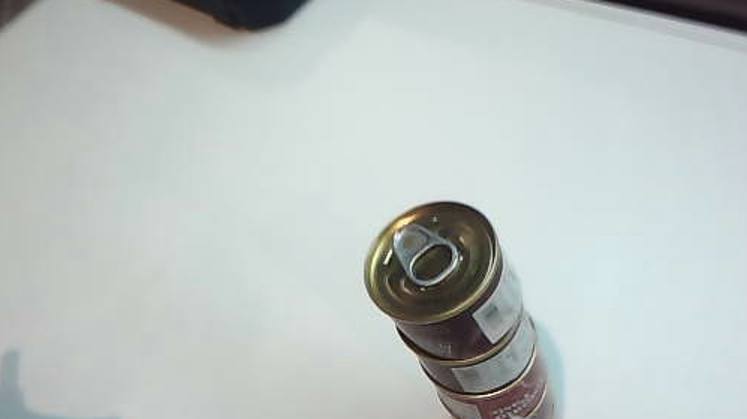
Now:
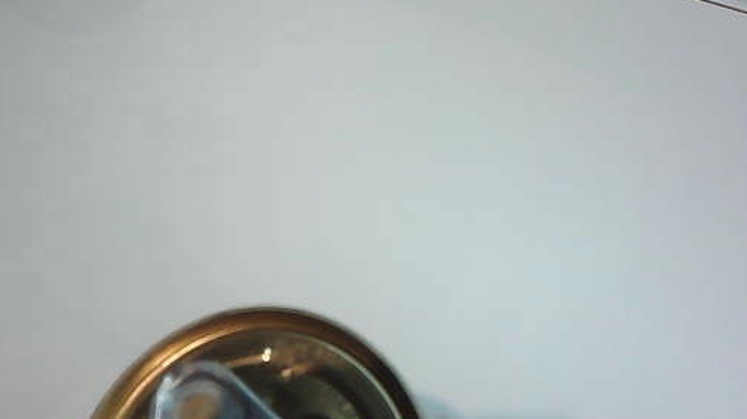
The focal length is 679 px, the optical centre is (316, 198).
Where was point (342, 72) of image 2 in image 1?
[459, 106]
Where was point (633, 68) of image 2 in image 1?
[671, 94]
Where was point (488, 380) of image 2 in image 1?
[559, 299]
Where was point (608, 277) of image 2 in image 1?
[644, 234]
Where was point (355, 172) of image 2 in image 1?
[469, 173]
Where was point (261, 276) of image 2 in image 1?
hidden
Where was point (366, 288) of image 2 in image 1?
hidden
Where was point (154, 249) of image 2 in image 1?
[334, 226]
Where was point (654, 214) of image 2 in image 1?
[679, 193]
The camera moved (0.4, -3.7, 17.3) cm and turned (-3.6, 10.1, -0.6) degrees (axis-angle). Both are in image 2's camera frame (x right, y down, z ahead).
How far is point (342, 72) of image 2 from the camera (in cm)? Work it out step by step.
Match in image 1: (459, 106)
Lens distortion: small
With the camera's turn undone = (459, 106) rotated by (3.6, -10.1, 0.6) degrees = (339, 65)
Parallax in y = 65 − 72 = -7 px, too small to triangulate
Depth by eye ≈ 38.9 cm
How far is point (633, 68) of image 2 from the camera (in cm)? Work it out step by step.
Match in image 1: (671, 94)
Lens distortion: small
With the camera's turn undone = (671, 94) rotated by (3.6, -10.1, 0.6) degrees = (534, 62)
Parallax in x = 534 − 633 = -99 px
Pixels from centre = 534 − 316 = 218 px
Depth = (focal length × move right − pixels from centre × move ahead) / parallax = (679 × 0.4 − 218 × 17.3) / (-99) = (271.6 − 3771.4) / (-99) = -3499.8 / (-99) = 35.4 cm
